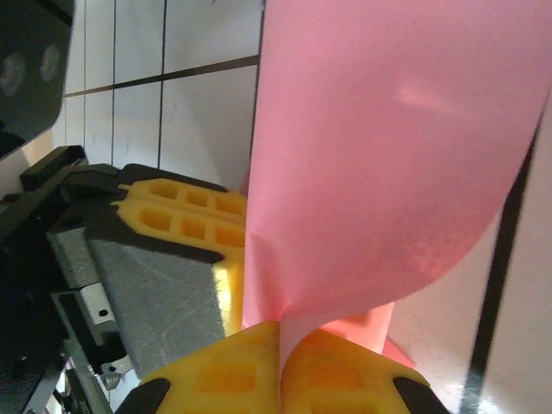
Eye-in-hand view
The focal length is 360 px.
Between point (x=509, y=80) and point (x=38, y=207), the one closer to the camera is point (x=509, y=80).
The 3D distance between point (x=434, y=246) and point (x=382, y=78) comes to 51 mm.
In camera coordinates, point (x=323, y=160) has a depth of 123 mm.
From the lens, point (x=382, y=78) is about 107 mm away.
In camera coordinates, point (x=111, y=37) has a depth of 296 mm.
